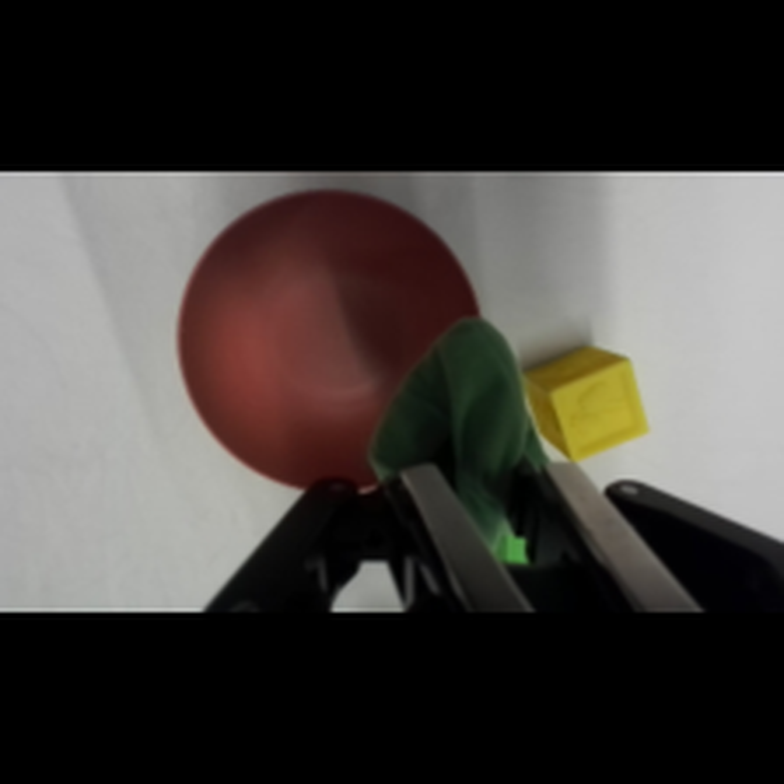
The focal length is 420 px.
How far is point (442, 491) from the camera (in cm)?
10.3
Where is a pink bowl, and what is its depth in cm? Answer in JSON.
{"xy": [316, 341], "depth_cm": 29.6}
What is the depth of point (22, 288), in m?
0.28
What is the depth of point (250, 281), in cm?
26.7
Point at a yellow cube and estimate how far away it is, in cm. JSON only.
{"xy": [589, 400], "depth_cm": 27.7}
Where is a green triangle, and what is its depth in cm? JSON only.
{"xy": [460, 411], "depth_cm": 13.0}
